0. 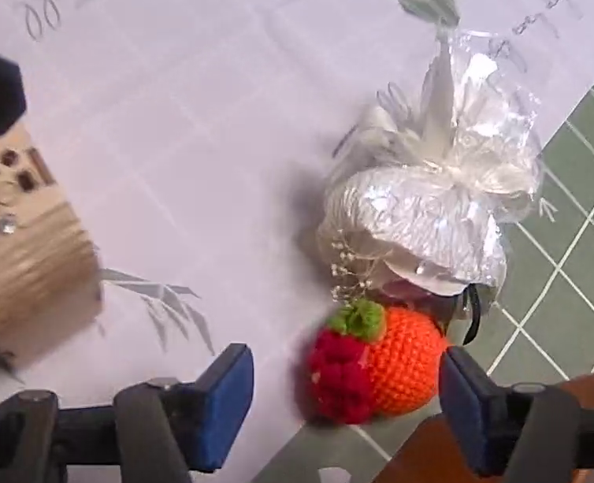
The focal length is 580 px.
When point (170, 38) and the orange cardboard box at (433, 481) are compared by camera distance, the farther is point (170, 38).
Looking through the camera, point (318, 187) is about 27 cm away.
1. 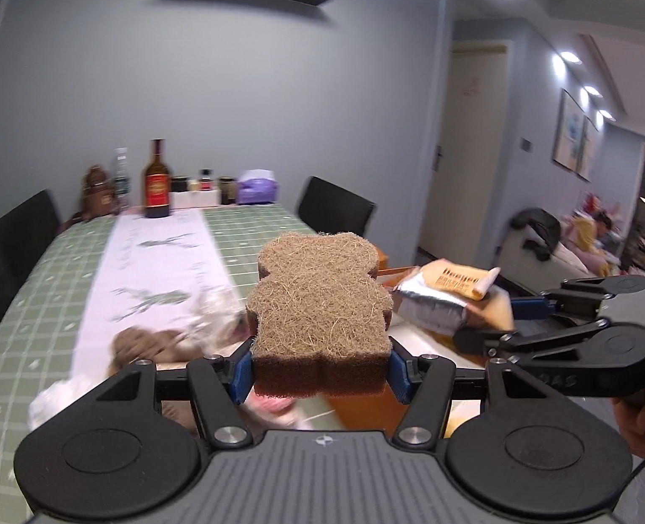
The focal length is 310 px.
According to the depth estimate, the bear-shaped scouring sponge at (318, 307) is 14 cm from the camera.
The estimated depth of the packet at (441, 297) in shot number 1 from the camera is 20 cm.
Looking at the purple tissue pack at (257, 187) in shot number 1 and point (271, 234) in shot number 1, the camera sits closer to point (271, 234) in shot number 1.
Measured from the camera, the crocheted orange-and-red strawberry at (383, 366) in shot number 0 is 21 cm away.
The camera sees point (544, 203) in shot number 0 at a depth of 31 cm.
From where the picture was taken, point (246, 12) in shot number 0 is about 29 cm away.
